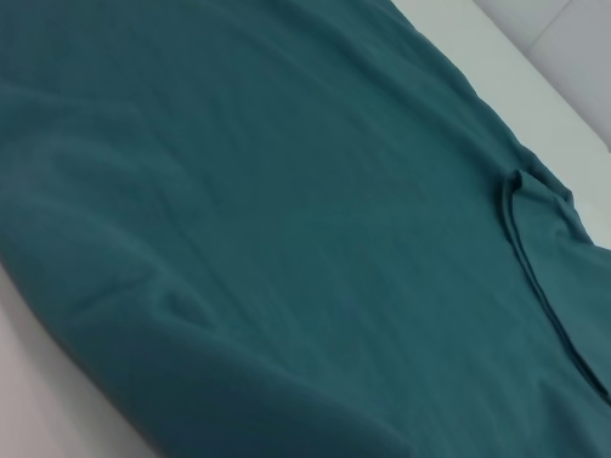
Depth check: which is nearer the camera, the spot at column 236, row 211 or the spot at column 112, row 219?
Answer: The spot at column 112, row 219
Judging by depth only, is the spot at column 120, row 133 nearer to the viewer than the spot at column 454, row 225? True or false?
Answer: True
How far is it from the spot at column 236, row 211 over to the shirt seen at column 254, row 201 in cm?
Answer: About 1.7 cm
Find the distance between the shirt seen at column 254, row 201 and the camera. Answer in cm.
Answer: About 33.5 cm
